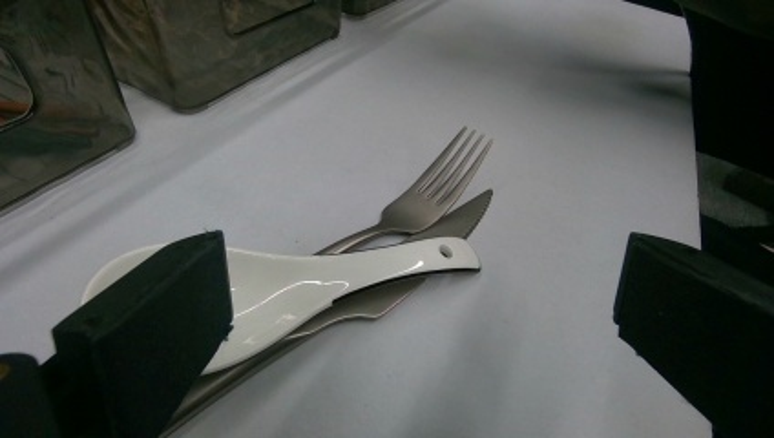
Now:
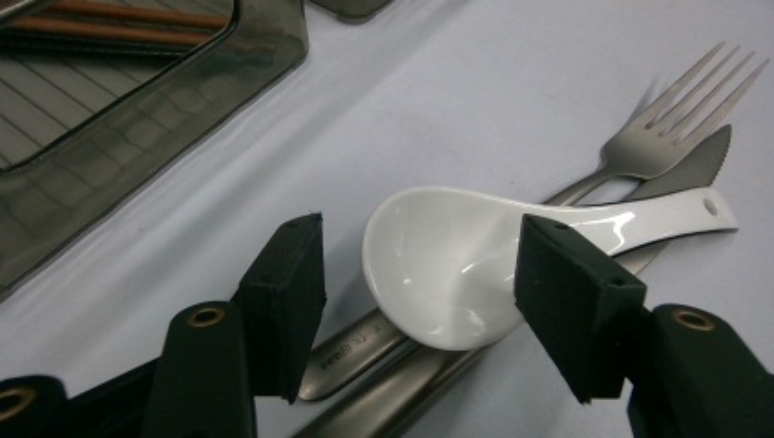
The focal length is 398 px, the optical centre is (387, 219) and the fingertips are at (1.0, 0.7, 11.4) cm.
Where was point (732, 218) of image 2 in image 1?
[473, 258]
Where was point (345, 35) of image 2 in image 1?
[177, 123]
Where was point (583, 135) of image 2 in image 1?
[369, 200]
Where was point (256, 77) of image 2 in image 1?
[73, 157]
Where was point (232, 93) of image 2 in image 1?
[45, 171]
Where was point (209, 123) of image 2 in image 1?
[12, 197]
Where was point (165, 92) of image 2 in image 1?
out of view
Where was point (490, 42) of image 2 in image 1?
[306, 128]
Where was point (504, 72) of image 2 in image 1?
[313, 151]
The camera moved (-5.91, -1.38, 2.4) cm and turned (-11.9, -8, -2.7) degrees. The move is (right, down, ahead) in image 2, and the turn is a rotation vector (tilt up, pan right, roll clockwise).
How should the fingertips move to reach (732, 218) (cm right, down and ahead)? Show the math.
In image 1: (473, 258)
Lens distortion: small
Without the rotation = (473, 258) rotated by (11.9, 8, 2.7) degrees = (534, 180)
Disparity in x = 534 − 732 = -198 px
Pixels from centre = 534 − 387 = 147 px
Depth = (focal length × move right − pixels from centre × move ahead) / disparity = (398 × (-5.91) − 147 × 2.4) / (-198) = (-2352.18 − 352.8) / (-198) = -2704.98 / (-198) = 13.7 cm
Right of the camera ≈ 12.1 cm
Down from the camera ≈ 0.0 cm
From the fingertips = (right, down, depth) − fingertips = (12.1, 0.0, 13.7) − (1.0, 0.7, 11.4) = (11.1, -0.7, 2.3) cm
Would closing now pinch that exact spot? no
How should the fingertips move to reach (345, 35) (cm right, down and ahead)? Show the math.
In image 1: (177, 123)
Lens distortion: small
Without the rotation = (177, 123) rotated by (11.9, 8, 2.7) degrees = (238, 30)
Disparity in x = 238 − 345 = -107 px
Pixels from centre = 238 − 387 = -149 px
Depth = (focal length × move right − pixels from centre × move ahead) / disparity = (398 × (-5.91) − (-149) × 2.4) / (-107) = (-2352.18 − (-357.6)) / (-107) = -1994.58 / (-107) = 18.6 cm
Right of the camera = (x − centre x) × depth / focal length = (345 − 387) × 18.6 / 398 = -2.0 cm
Down from the camera = (y − centre y) × depth / focal length = (35 − 219) × 18.6 / 398 = -8.6 cm
From the fingertips = (right, down, depth) − fingertips = (-2.0, -8.6, 18.6) − (1.0, 0.7, 11.4) = (-3.0, -9.3, 7.2) cm
Would closing now pinch that exact spot? no
